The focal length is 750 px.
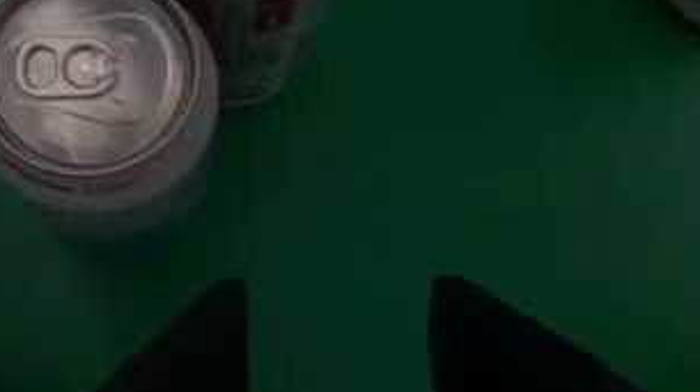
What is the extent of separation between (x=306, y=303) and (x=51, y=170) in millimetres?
153

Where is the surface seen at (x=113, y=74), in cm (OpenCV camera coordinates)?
(-5.9, -3.0, 17.8)

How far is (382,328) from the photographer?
31.1cm

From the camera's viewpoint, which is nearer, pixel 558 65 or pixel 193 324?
pixel 193 324

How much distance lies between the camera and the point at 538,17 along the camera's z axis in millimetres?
356

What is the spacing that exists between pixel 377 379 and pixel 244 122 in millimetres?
119

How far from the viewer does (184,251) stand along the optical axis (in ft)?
0.975

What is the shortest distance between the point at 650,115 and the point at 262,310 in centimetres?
19.9

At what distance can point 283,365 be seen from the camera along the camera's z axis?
0.979ft

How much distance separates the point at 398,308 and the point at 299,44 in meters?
0.120

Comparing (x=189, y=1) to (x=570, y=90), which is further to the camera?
(x=570, y=90)

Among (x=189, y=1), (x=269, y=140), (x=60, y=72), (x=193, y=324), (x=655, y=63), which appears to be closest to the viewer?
(x=193, y=324)

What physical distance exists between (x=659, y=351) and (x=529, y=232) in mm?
75

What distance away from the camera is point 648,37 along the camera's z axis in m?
0.367

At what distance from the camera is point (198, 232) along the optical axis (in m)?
0.300

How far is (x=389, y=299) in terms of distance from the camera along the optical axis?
314 millimetres

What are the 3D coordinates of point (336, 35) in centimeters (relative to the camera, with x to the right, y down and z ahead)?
(-0.7, -7.1, 33.0)

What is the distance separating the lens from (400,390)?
1.012 ft

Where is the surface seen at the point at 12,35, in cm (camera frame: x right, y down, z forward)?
(-8.5, -4.0, 17.6)

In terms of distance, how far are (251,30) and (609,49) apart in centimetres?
20.2

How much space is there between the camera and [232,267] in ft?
0.988

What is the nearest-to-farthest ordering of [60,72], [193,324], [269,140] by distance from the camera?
[193,324]
[60,72]
[269,140]

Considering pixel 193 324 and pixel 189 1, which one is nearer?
pixel 193 324
